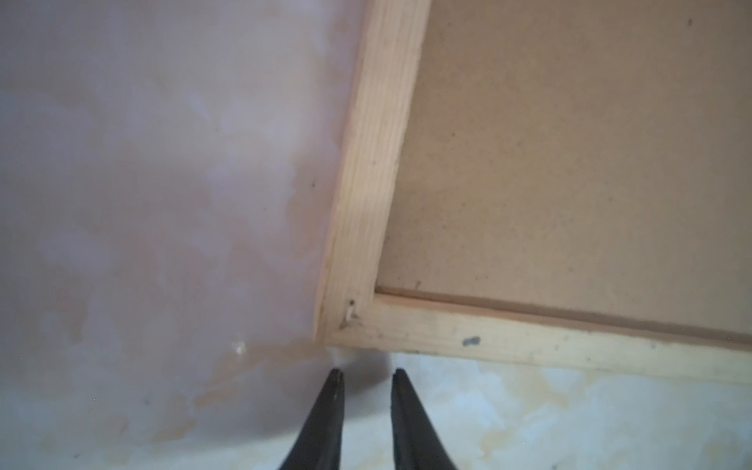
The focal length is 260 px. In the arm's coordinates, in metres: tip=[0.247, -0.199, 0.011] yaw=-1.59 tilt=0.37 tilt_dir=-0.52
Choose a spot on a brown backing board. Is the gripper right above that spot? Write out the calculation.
Brown backing board: at (573, 203)
Spot straight below the gripper: (362, 375)
Offset right in the image: about 0.080 m
Offset up in the image: about 0.061 m
Image right, in the arm's axes = (cos(yaw), sin(yaw)) = (cos(-1.59), sin(-1.59)) = (-0.019, -1.000)
Image up, in the arm's axes = (-sin(yaw), cos(yaw)) = (1.000, -0.019)
Move = offset right * image right + offset up * image up = 0.080 * (-0.019, -1.000) + 0.061 * (1.000, -0.019) = (0.059, -0.081) m
New position = tip + move = (0.247, -0.199) + (0.059, -0.081) = (0.306, -0.280) m
Length of the move = sqrt(0.059^2 + (-0.081)^2) = 0.100 m
Lined up (within 0.02 m)? 0.100 >= 0.02, so no
